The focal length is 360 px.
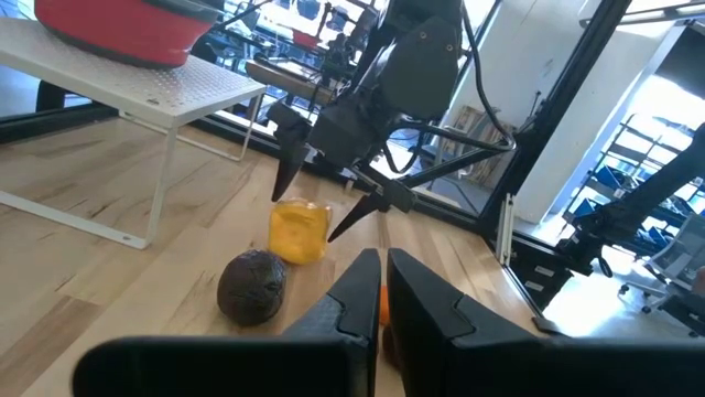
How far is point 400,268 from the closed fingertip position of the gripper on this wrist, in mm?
21

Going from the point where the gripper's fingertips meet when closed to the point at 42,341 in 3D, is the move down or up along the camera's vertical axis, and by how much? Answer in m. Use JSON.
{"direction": "down", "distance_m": 0.070}

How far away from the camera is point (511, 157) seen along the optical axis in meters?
0.725

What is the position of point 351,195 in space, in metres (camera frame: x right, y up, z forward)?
(-0.005, 0.013, 0.683)

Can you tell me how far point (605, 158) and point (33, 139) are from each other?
14.913 ft

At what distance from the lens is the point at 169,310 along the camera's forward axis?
0.940ft

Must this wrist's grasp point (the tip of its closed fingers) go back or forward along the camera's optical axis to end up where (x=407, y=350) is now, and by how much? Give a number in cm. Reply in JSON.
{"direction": "back", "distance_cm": 2.8}

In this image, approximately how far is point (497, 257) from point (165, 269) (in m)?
0.574

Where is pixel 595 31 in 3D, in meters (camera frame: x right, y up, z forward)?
(0.420, 0.298, 0.617)

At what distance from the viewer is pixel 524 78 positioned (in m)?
3.745

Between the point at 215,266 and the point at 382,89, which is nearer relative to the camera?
the point at 382,89

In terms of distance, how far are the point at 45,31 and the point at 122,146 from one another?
0.575 ft

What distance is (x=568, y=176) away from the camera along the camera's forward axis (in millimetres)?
3869

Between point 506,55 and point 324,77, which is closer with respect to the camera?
point 324,77

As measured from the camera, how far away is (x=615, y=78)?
3496 mm

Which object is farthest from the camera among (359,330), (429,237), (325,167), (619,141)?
(619,141)

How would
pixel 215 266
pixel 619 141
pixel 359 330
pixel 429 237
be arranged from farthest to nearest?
1. pixel 619 141
2. pixel 429 237
3. pixel 215 266
4. pixel 359 330

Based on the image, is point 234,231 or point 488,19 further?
point 488,19

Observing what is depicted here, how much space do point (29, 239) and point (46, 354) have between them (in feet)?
0.407

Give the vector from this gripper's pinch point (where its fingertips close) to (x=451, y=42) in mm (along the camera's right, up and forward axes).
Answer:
(66, 146, 172)

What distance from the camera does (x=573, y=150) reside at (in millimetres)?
3762

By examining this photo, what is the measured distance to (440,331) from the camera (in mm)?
61

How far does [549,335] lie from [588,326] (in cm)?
270.4

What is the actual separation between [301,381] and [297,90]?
1.948 meters

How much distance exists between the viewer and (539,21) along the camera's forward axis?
3.578 meters

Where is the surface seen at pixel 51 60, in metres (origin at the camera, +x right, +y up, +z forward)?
(-0.249, 0.117, 0.291)

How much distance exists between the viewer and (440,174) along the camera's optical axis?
2.358 ft
